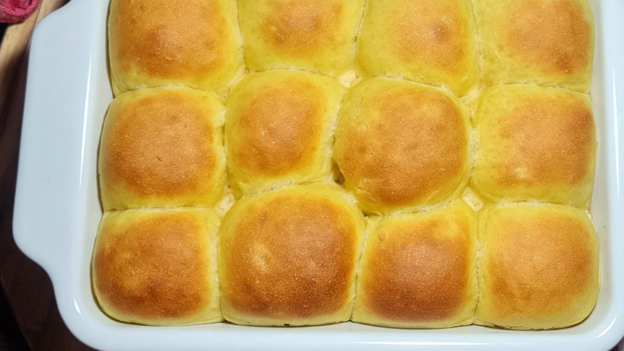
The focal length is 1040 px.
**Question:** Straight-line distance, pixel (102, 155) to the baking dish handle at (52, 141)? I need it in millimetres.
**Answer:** Roughly 29 millimetres.

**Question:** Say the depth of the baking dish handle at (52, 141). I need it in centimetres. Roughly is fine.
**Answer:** Roughly 58 centimetres.

